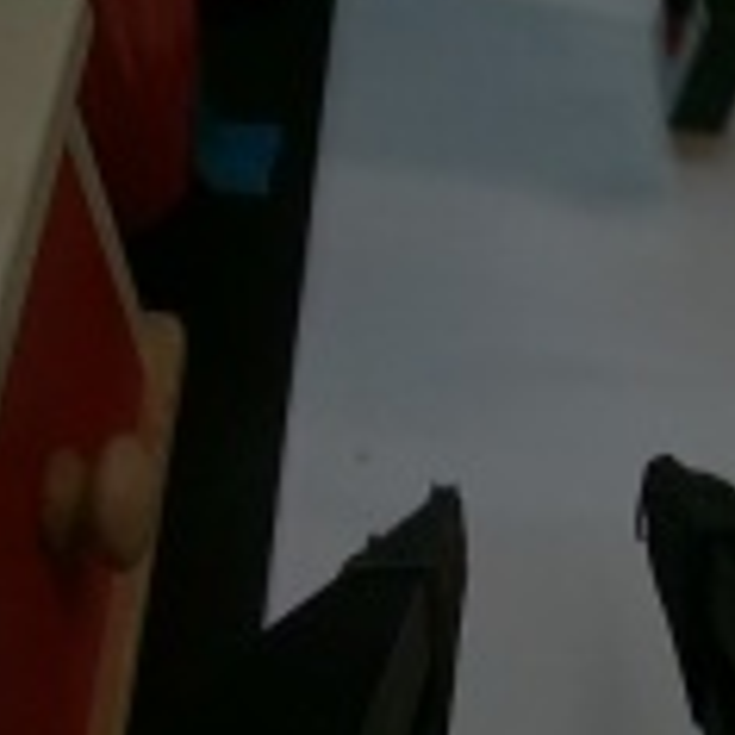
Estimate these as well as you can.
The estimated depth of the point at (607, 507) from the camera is 27.4 centimeters.
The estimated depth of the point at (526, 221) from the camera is 32.3 centimeters.
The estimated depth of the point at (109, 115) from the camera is 29.0 centimeters.
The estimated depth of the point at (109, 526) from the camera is 21.7 centimeters.
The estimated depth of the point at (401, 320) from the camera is 30.9 centimeters.
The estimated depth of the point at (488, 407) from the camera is 29.3 centimeters.
